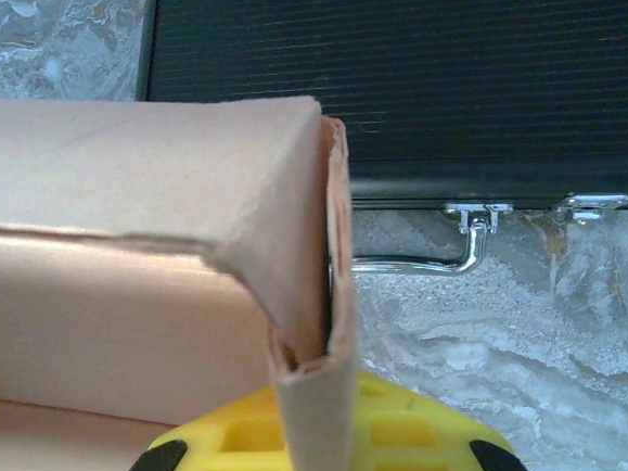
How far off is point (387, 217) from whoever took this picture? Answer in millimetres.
264
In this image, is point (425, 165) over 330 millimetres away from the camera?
No.
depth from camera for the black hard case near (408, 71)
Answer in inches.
8.2
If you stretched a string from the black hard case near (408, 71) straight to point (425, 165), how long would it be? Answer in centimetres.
4.9
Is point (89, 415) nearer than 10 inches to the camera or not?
Yes.
